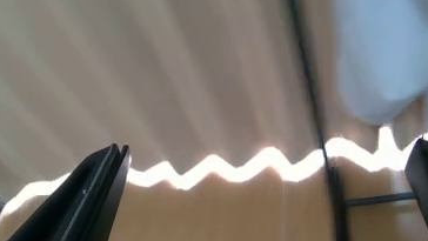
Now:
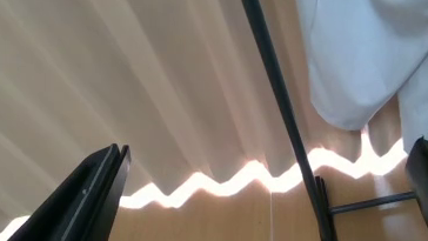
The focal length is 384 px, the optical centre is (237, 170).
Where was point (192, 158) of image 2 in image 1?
[207, 140]
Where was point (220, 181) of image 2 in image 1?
[235, 165]
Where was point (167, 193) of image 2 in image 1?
[180, 172]
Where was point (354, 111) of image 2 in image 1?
[380, 105]
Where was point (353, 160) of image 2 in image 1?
[372, 153]
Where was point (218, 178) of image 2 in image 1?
[232, 162]
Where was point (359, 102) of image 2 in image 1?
[386, 97]
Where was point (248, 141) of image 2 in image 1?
[267, 127]
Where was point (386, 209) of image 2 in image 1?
[400, 206]
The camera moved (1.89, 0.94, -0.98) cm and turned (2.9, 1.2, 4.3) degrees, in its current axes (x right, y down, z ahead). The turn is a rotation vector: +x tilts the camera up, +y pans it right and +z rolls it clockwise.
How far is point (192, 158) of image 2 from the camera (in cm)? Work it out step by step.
Same point in image 1: (207, 140)
Lens distortion: small
Corrected for the turn = (207, 140) rotated by (-2.9, -1.2, -4.3) degrees = (198, 162)
Shift in x = 198 - 192 = 6 px, too small to triangulate
Estimated depth ~ 104.1 cm
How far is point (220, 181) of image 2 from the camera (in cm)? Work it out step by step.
Same point in image 1: (235, 165)
Lens distortion: small
Corrected for the turn = (235, 165) rotated by (-2.9, -1.2, -4.3) degrees = (227, 185)
Shift in x = 227 - 220 = 7 px, too small to triangulate
Estimated depth ~ 109.6 cm
